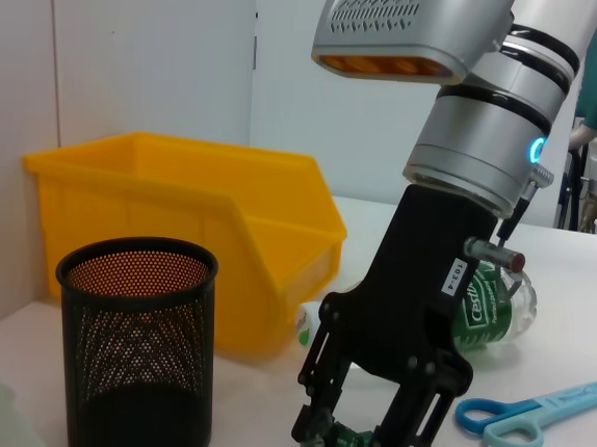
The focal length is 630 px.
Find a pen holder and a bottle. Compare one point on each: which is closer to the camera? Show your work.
Pen holder: pixel (139, 343), depth ≈ 30.7 cm
Bottle: pixel (489, 300), depth ≈ 44.0 cm
Comparison: 30.7 < 44.0
Answer: pen holder
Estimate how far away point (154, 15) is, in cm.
60.6
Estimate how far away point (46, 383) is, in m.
0.41
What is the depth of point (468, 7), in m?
0.23
